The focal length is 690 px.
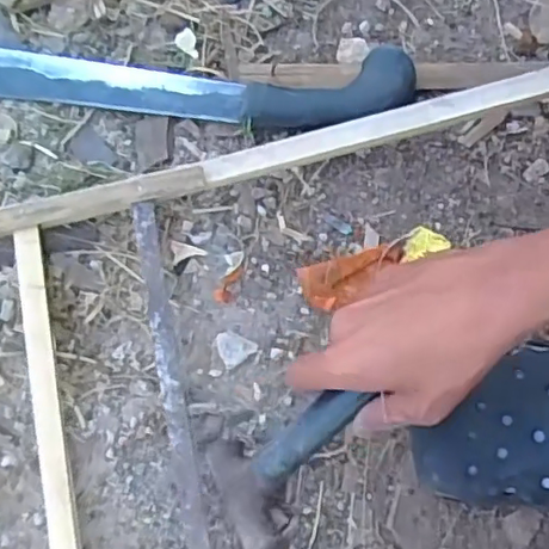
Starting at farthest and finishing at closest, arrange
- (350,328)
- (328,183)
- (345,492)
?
1. (328,183)
2. (345,492)
3. (350,328)

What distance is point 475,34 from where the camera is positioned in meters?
0.590

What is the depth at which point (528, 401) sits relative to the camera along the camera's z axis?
47.3 cm

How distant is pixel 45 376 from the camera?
19.21 inches

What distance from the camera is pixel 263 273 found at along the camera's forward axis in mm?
545

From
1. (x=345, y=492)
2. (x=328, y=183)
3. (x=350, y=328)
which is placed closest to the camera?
(x=350, y=328)

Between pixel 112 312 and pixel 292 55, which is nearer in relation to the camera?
pixel 112 312

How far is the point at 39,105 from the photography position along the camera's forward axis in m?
0.572

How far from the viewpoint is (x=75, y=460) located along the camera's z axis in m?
0.518

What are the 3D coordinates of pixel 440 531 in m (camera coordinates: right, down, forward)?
(0.119, 0.183, 0.502)

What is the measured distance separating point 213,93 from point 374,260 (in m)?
0.188

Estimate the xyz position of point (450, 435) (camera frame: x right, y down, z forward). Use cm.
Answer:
(11.9, 10.8, 47.1)

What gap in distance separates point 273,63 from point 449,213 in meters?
0.195

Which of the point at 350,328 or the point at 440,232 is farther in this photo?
the point at 440,232

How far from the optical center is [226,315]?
53.8 cm

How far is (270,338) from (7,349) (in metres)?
0.194

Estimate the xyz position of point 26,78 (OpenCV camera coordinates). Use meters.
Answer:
(-0.206, -0.164, 0.575)

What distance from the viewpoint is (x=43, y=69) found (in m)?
0.575

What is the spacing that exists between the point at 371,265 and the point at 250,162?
4.78 inches

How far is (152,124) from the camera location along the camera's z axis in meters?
0.566

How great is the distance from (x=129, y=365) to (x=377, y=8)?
14.57 inches

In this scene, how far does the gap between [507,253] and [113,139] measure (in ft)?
1.124

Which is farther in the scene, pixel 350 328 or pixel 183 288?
pixel 183 288
